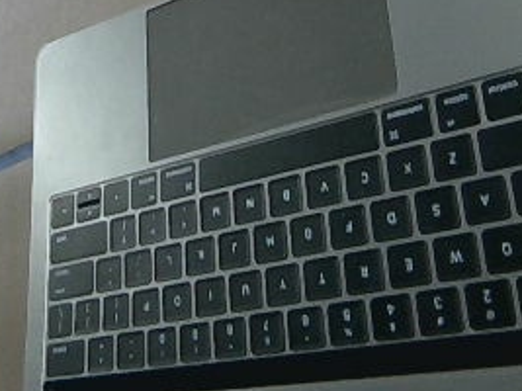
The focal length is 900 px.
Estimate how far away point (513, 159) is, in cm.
33.9
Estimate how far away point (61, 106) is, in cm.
51.2
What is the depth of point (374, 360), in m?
0.349
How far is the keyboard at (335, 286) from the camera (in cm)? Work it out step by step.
Physical size ≈ 10.6 cm
Endpoints: (321, 123), (343, 378)
Apparent size = √((343 - 321)² + (378 - 123)²) = 256 px
Depth = focal length × physical size / apparent size = 900 × 10.6 / 256 = 37.3 cm
